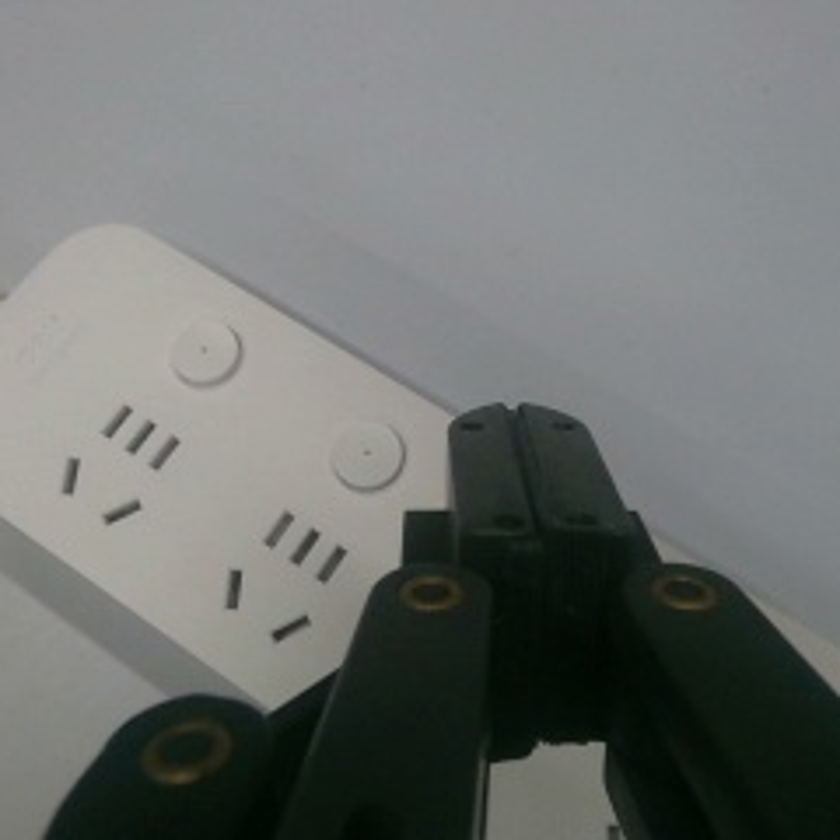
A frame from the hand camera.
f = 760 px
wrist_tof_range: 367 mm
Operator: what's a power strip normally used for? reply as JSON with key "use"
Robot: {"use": "supplying mains power to several plugged-in devices"}
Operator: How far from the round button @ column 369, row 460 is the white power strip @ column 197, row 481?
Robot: 0.035 m
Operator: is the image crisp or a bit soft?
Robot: a bit soft and grainy
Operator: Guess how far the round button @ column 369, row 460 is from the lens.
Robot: 0.154 m
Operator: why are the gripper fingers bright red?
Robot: they're not red, they're black
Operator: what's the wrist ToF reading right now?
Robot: 367 mm
